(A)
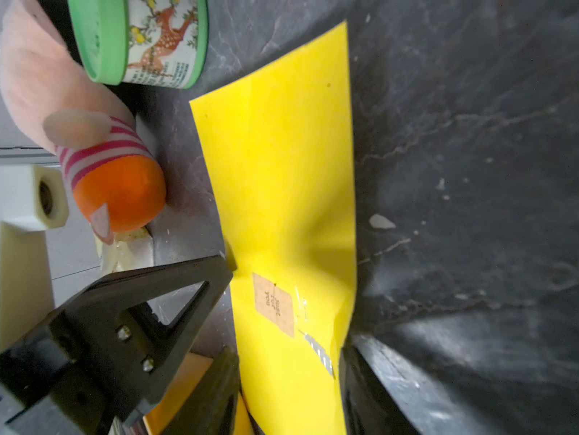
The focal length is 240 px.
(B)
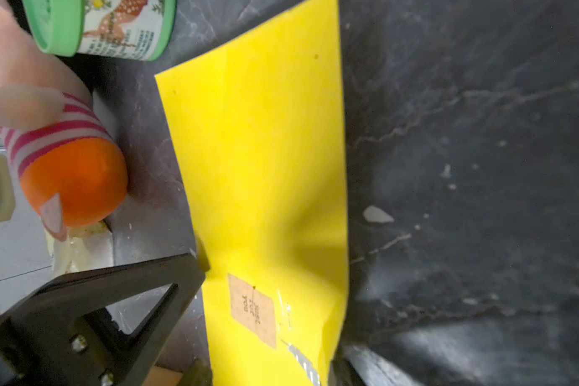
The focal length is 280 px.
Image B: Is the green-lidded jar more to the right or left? left
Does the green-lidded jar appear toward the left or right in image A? left
